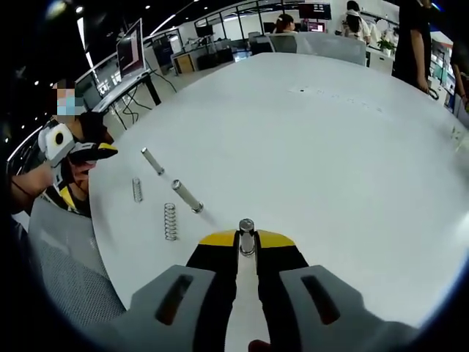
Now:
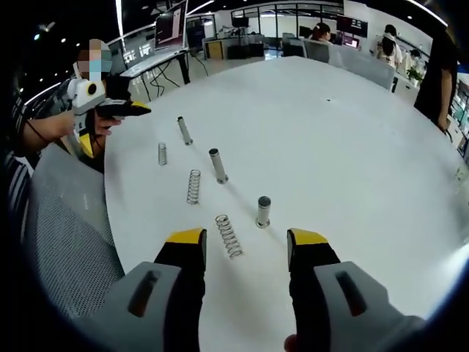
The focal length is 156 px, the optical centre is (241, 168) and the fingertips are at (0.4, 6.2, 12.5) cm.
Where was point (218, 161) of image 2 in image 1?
[185, 192]
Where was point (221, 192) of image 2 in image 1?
[199, 222]
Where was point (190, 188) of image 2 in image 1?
[167, 224]
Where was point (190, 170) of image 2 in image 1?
[164, 204]
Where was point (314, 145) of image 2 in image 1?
[292, 145]
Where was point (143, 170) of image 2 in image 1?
[123, 210]
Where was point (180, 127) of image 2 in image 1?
[148, 159]
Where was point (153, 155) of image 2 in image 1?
[129, 192]
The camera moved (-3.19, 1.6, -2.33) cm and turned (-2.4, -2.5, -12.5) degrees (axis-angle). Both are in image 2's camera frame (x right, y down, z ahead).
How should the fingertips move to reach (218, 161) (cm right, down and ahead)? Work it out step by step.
Same point in image 1: (185, 192)
Lens distortion: too large to triangulate
Estimated depth ≈ 19.6 cm
Right of the camera = (x − centre x) × depth / focal length = (218 − 241) × 19.6 / 156 = -2.9 cm
Down from the camera = (y − centre y) × depth / focal length = (161 − 168) × 19.6 / 156 = -0.9 cm
From the fingertips = (right, down, depth) − fingertips = (-2.9, -0.9, 19.6) − (0.4, 6.2, 12.5) = (-3.3, -7.1, 7.1) cm
Would the fingertips close on that exact spot? no
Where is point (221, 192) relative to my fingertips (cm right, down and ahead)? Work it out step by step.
Same point in image 1: (199, 222)
Lens distortion: too large to triangulate
Estimated depth ≈ 21.1 cm
Right of the camera = (x − centre x) × depth / focal length = (221 − 241) × 21.1 / 156 = -2.7 cm
Down from the camera = (y − centre y) × depth / focal length = (192 − 168) × 21.1 / 156 = 3.2 cm
From the fingertips = (right, down, depth) − fingertips = (-2.7, 3.2, 21.1) − (0.4, 6.2, 12.5) = (-3.1, -3.0, 8.6) cm
Would the fingertips close on that exact spot? no
